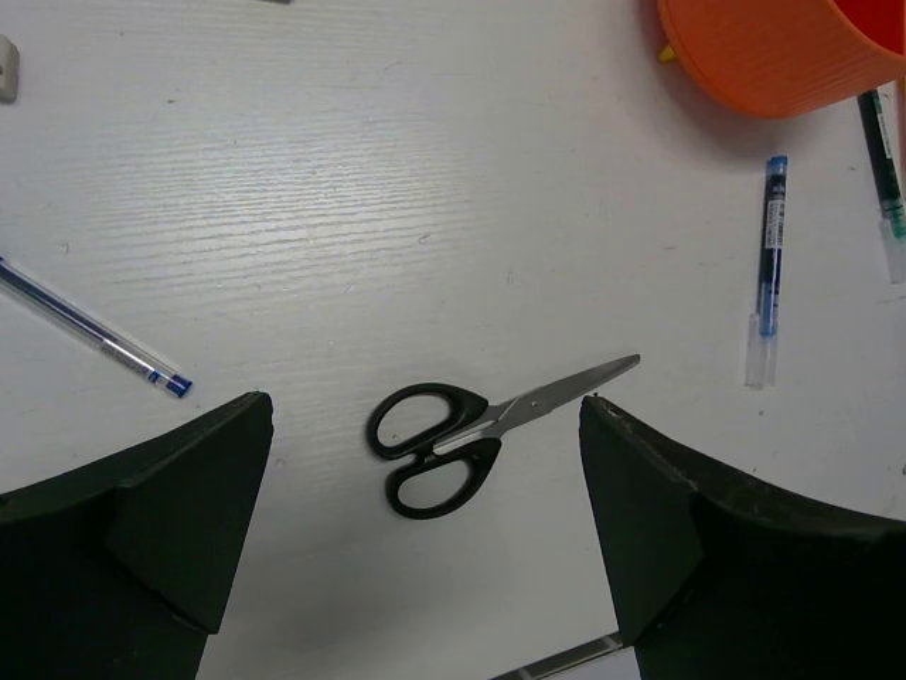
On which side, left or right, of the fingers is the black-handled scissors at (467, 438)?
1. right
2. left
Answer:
1
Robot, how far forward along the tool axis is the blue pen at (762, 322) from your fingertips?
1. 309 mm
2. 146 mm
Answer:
2
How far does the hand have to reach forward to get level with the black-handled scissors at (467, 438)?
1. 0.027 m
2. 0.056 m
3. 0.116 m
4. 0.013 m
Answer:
2
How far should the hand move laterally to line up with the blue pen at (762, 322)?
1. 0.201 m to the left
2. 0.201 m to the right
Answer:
2
